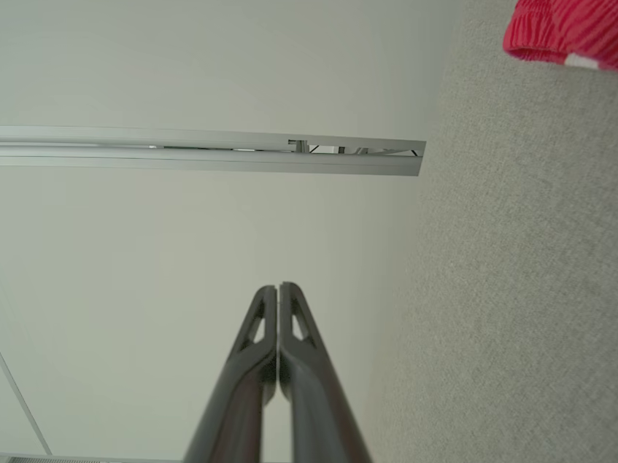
Please tell me the depth of the point at <185, 170> as seen from the camera. Round it. Say it as you would aloud.
Sixty-nine centimetres.

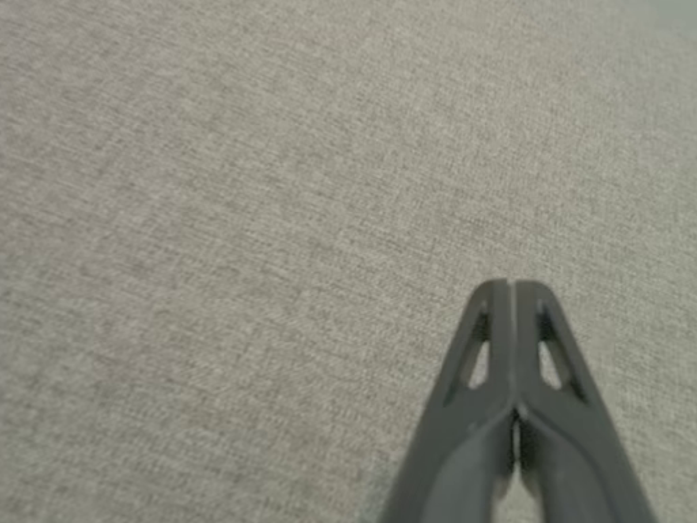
Please tell me the depth of the point at <152, 416> as seen from the camera. Round it. Say it as you would aloud.
Fourteen centimetres.

